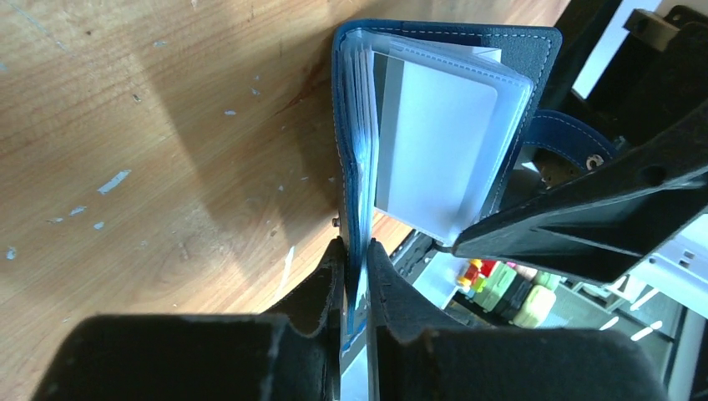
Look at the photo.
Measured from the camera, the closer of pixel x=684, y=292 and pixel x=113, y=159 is pixel x=113, y=159.
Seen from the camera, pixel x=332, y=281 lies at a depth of 10cm.
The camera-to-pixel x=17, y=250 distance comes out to 8cm.
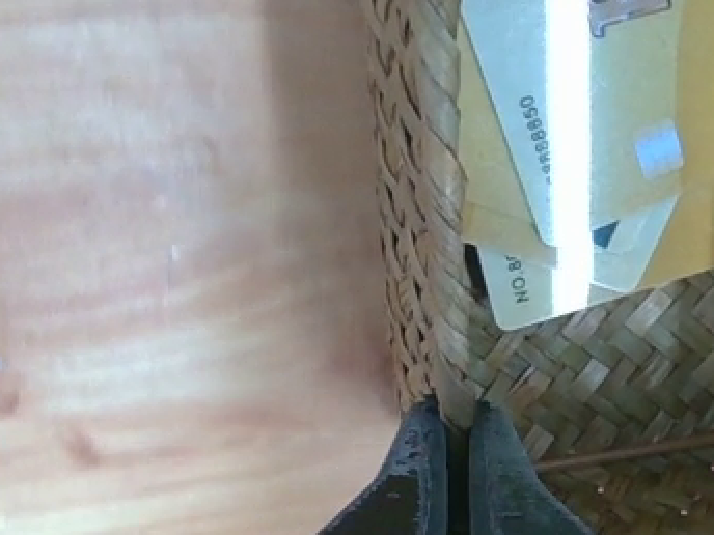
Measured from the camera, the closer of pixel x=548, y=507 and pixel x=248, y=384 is pixel x=548, y=507.
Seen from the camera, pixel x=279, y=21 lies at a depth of 17cm.
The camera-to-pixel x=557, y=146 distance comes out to 16cm.
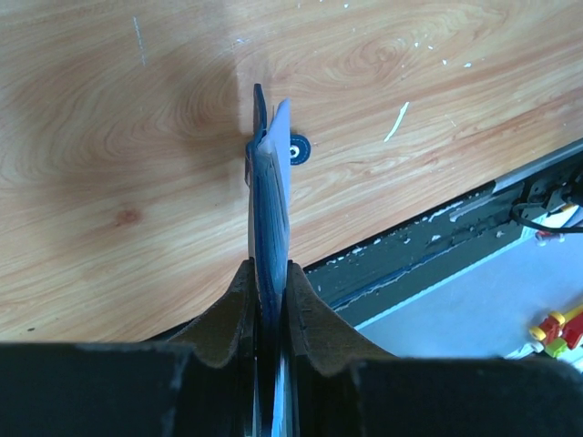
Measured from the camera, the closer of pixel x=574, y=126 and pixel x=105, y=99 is pixel x=105, y=99.
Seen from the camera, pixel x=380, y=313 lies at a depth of 46cm.
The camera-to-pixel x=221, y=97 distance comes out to 23cm.
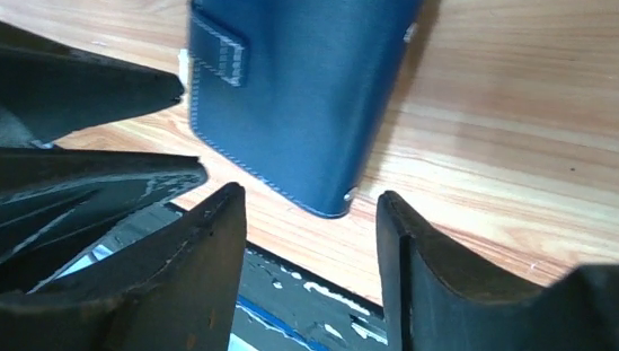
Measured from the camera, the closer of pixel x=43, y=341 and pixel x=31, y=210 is pixel x=43, y=341.
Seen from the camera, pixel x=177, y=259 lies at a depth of 9cm.
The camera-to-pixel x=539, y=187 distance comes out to 15cm.
